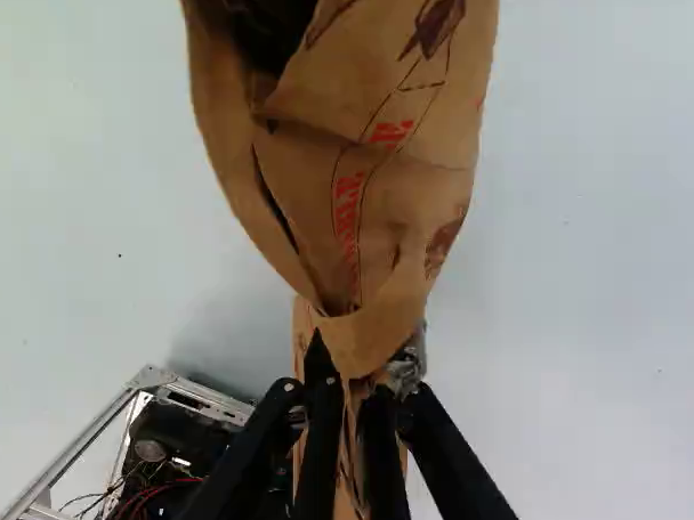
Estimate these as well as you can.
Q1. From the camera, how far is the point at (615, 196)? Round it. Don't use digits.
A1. forty-seven centimetres

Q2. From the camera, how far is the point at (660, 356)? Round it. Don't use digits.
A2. fifty-seven centimetres

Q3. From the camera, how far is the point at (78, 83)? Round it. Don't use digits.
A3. forty-three centimetres

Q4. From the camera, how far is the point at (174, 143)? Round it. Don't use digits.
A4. forty-six centimetres

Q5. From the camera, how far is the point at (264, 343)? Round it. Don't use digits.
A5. fifty-six centimetres

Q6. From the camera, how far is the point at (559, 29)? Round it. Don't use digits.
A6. forty-one centimetres

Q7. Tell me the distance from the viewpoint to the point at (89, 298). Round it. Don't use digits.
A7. fifty-four centimetres

